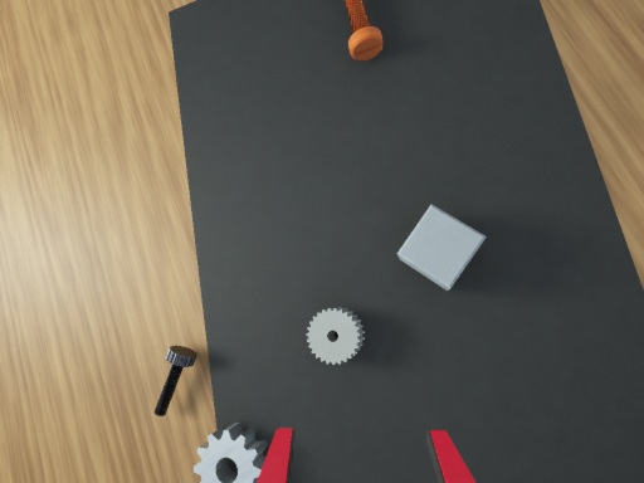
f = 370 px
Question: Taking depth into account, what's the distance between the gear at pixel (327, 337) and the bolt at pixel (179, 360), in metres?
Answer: The distance separating the gear at pixel (327, 337) and the bolt at pixel (179, 360) is roughly 0.103m.

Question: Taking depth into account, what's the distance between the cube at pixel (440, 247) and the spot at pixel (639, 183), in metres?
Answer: The distance separating the cube at pixel (440, 247) and the spot at pixel (639, 183) is roughly 0.120m.

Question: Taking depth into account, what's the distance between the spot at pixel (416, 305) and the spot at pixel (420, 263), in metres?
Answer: The distance separating the spot at pixel (416, 305) and the spot at pixel (420, 263) is roughly 0.040m.

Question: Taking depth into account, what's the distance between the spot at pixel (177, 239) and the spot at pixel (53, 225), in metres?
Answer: The distance separating the spot at pixel (177, 239) and the spot at pixel (53, 225) is roughly 0.124m.

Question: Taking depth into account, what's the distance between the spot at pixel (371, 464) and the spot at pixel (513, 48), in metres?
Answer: The distance separating the spot at pixel (371, 464) and the spot at pixel (513, 48) is roughly 0.273m.

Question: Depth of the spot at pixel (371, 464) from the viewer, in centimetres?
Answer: From the lens, the spot at pixel (371, 464) is about 22.3cm away.

